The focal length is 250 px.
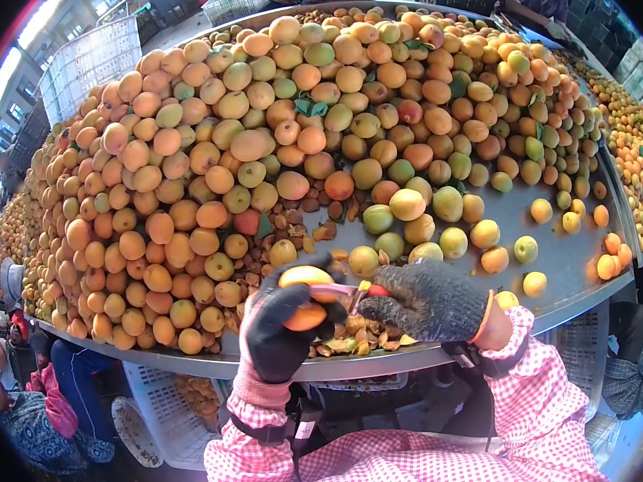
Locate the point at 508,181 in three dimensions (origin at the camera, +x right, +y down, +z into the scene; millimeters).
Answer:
(337, -112, 345)

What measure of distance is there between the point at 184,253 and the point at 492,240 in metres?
0.465

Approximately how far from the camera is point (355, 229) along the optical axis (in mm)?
387

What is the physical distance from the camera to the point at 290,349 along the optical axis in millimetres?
215

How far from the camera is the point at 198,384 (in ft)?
2.078

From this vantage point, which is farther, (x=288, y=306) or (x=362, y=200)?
(x=362, y=200)

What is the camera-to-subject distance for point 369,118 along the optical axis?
0.352 meters

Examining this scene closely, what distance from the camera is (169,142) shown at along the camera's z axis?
28.9 cm

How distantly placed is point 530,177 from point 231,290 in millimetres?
588

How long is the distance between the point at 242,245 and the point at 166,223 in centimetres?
12.6

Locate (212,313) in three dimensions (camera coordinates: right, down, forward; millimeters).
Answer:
(-167, 109, 340)

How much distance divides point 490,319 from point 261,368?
0.707 feet

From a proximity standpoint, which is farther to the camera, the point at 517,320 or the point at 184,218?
the point at 184,218

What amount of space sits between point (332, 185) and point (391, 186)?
90 mm

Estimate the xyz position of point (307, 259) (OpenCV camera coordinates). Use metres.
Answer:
(-0.015, 0.019, 0.256)

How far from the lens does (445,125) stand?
0.339 m

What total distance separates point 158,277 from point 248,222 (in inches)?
6.69

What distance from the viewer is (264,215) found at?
37.9cm

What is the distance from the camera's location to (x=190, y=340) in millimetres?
320

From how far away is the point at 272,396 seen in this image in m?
0.211

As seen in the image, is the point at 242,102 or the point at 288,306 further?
the point at 242,102
